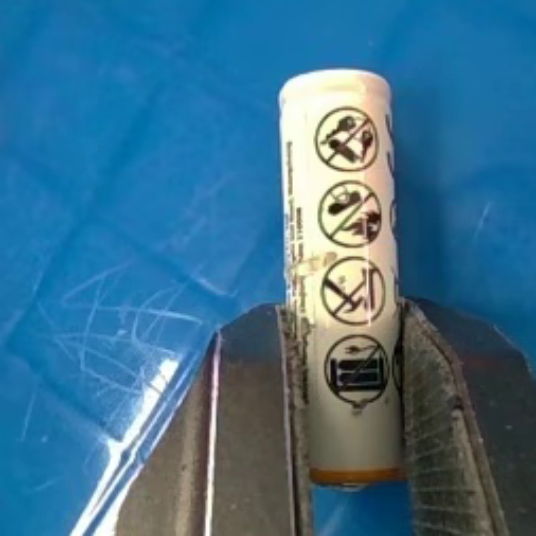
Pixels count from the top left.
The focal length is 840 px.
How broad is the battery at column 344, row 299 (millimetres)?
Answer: Probably around 13 millimetres.
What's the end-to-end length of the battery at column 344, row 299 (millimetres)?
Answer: It's 48 millimetres long.
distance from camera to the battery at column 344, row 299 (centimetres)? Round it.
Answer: 9 centimetres or so.
